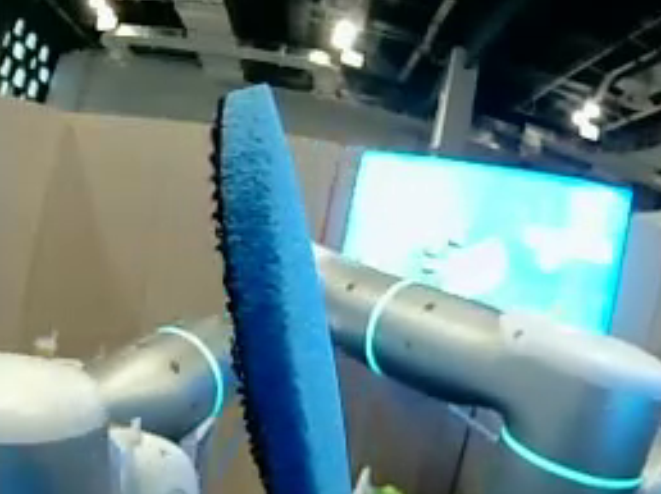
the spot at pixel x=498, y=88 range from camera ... 6.9 metres
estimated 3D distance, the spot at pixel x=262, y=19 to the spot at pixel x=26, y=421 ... 7.4 metres
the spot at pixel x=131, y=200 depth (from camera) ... 2.5 metres
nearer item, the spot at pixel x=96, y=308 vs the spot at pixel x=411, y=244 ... the spot at pixel x=411, y=244
